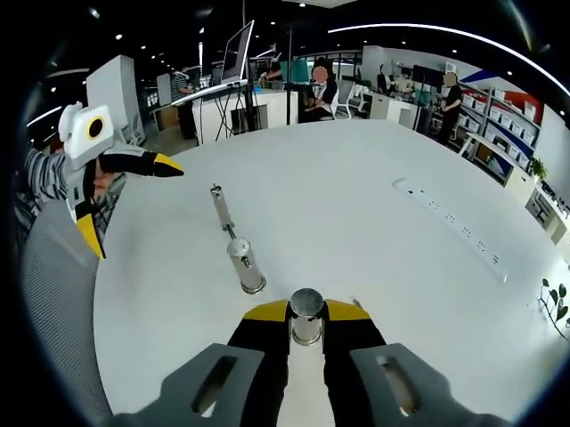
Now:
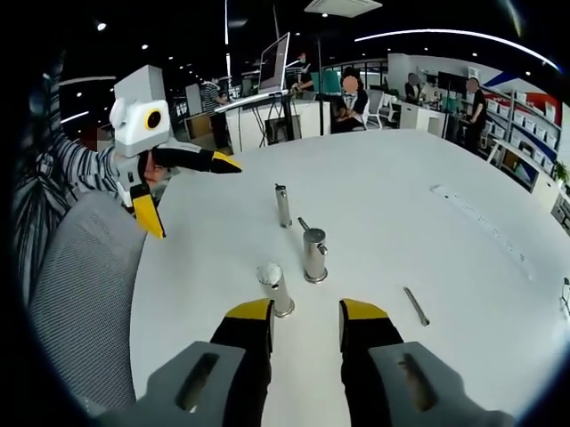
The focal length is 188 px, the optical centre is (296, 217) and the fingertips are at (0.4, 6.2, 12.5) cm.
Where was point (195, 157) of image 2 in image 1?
[138, 161]
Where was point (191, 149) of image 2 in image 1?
[134, 152]
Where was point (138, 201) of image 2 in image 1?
[80, 222]
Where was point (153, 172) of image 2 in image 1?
[102, 178]
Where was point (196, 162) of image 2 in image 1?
[140, 166]
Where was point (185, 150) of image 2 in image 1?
[129, 155]
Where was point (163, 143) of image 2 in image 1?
[108, 149]
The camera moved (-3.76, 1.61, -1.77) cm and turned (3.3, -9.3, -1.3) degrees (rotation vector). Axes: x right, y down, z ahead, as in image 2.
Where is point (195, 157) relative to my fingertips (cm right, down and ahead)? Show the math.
Same point in image 1: (138, 161)
Lens distortion: too large to triangulate
Depth by eye ≈ 22.9 cm
Right of the camera ≈ -14.4 cm
Down from the camera ≈ -8.6 cm
From the fingertips = (right, down, depth) - fingertips = (-14.4, -8.6, 22.9) - (0.4, 6.2, 12.5) = (-14.8, -14.8, 10.4) cm
Is that point where the fingertips would close? no
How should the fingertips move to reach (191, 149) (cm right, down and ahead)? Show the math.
Same point in image 1: (134, 152)
Lens distortion: too large to triangulate
Depth by eye ≈ 22.8 cm
Right of the camera ≈ -15.3 cm
Down from the camera ≈ -10.0 cm
From the fingertips = (right, down, depth) - fingertips = (-15.3, -10.0, 22.8) - (0.4, 6.2, 12.5) = (-15.7, -16.2, 10.3) cm
Is that point where the fingertips would close? no
